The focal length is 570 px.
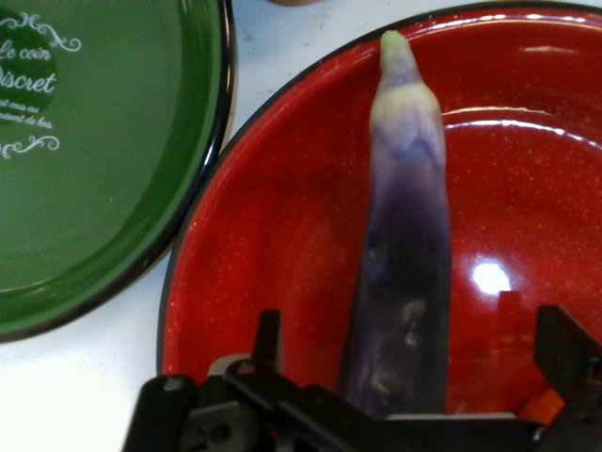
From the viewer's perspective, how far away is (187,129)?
223 mm

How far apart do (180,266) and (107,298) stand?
33 millimetres

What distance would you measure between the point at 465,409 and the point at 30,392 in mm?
184

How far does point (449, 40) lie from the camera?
19.3 centimetres

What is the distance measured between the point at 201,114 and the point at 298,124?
0.036m

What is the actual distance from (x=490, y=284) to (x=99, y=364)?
0.167m

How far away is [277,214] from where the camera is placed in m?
0.227

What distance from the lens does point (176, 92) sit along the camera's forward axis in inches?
9.31

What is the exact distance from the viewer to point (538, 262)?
0.727ft

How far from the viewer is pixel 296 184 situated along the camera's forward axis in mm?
225

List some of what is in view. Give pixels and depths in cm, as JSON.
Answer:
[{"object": "red plate", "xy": [274, 236], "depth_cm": 22.9}, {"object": "purple eggplant", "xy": [404, 273], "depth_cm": 18.1}]

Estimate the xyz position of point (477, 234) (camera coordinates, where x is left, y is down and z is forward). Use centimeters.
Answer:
(-6.9, 0.4, 22.4)

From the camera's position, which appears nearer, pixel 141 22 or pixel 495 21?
pixel 495 21

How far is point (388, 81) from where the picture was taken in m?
0.188

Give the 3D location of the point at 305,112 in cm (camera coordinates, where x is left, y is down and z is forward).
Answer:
(-0.1, -4.0, 20.3)

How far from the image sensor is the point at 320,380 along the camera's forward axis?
0.232m
